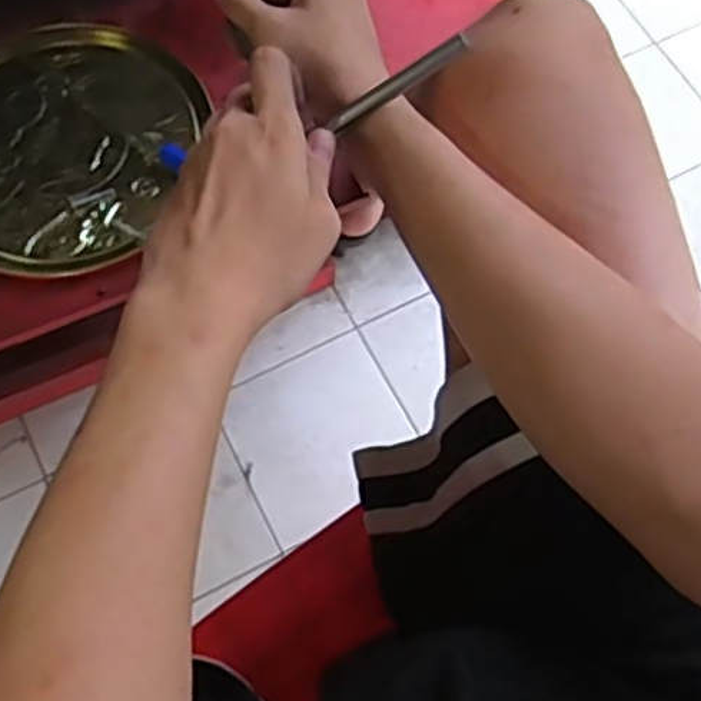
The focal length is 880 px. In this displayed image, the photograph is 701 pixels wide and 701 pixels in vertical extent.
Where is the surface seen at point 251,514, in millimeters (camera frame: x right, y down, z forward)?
(-111, 181, 994)

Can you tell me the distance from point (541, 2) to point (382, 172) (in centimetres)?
13.4

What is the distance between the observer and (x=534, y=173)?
0.439 m

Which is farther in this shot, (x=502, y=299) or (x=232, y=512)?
(x=232, y=512)

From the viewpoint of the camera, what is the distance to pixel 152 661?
0.293 m

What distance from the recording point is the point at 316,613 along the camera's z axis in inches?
22.80

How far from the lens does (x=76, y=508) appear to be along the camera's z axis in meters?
0.308

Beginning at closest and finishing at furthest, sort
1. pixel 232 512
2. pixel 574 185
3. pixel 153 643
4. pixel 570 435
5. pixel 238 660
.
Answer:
pixel 153 643 → pixel 570 435 → pixel 574 185 → pixel 238 660 → pixel 232 512

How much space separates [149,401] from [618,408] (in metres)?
0.192

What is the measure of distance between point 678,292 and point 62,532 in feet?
1.026

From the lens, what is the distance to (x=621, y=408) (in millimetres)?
371

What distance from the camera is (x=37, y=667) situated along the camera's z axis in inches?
10.85

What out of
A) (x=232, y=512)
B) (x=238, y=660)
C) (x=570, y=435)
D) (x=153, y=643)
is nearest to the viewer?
(x=153, y=643)

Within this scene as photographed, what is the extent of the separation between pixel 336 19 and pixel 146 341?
20.2 centimetres

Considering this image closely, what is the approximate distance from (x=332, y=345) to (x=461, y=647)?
0.669 meters

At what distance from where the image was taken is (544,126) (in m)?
0.439

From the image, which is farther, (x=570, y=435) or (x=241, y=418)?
(x=241, y=418)

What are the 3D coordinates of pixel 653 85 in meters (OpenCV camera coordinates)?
(0.430, -0.377, 1.230)

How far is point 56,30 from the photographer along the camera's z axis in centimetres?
78.8

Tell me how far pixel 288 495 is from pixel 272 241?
65.4 cm

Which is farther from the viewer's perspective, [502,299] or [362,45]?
[362,45]

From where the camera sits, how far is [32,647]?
28.1 centimetres

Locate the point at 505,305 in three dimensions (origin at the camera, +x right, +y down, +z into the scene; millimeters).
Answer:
(70, -21, 398)
